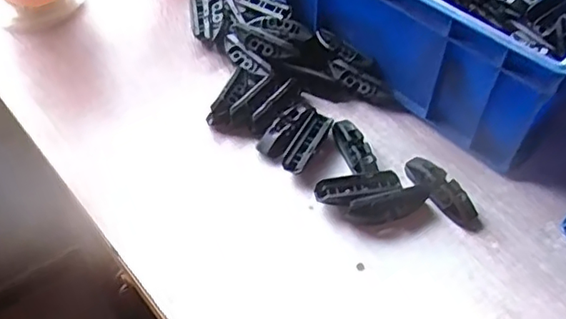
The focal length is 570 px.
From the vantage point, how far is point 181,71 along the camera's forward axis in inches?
23.20

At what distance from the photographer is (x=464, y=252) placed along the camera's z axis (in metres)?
0.451

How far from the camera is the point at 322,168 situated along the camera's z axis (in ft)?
1.630

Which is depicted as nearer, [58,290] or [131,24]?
[131,24]

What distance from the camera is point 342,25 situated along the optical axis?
0.564 metres

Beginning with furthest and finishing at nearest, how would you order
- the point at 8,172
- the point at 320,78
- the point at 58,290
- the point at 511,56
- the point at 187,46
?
the point at 58,290 > the point at 8,172 > the point at 187,46 > the point at 320,78 > the point at 511,56

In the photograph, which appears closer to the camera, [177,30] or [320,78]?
[320,78]

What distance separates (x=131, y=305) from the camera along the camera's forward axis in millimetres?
1163

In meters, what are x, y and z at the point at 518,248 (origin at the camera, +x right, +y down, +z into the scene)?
(0.188, 0.071, 0.454)

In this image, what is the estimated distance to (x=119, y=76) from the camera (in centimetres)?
59.4

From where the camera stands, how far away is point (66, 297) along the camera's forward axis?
124.8 centimetres

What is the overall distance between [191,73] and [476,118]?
0.283 m

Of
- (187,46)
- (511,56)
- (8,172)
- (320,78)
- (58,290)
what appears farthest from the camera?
(58,290)

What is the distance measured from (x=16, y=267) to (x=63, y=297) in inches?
4.60

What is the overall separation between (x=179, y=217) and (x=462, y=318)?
26.0 cm

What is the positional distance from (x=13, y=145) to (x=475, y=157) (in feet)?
2.934

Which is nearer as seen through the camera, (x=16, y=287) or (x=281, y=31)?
(x=281, y=31)

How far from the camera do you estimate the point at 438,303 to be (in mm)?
424

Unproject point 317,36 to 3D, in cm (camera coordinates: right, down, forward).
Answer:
(3.4, -12.2, 56.7)

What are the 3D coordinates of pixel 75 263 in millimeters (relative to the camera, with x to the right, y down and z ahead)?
(-451, 226, 1239)

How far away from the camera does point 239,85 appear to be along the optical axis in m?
0.540

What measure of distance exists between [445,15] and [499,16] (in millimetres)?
207

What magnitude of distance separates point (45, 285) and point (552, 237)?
3.565 feet
